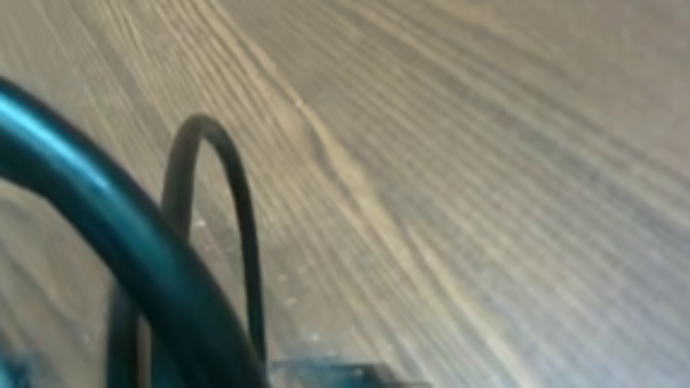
I'm trying to tell which is farther from the camera, the point at [324, 334] or the point at [430, 61]. Tell me briefly.
The point at [430, 61], I'd say.
Which of the two, the point at [228, 271] or the point at [660, 22], is further from the camera? Tell me briefly.
The point at [660, 22], I'd say.
I'd like the distance from the camera to the point at [312, 202]. Tell me briefly.
15.7 inches or so.
For this image, determine the depth of the point at [183, 207]. Tell me briefly.
15.8 inches from the camera.
Depth reading at the point at [664, 190]? Tell me briefly.
Roughly 15.2 inches from the viewpoint.
If I drew a straight line from the point at [664, 190] to the point at [183, 207], how long would it be? Tell me briefly.
It's about 8.9 inches.
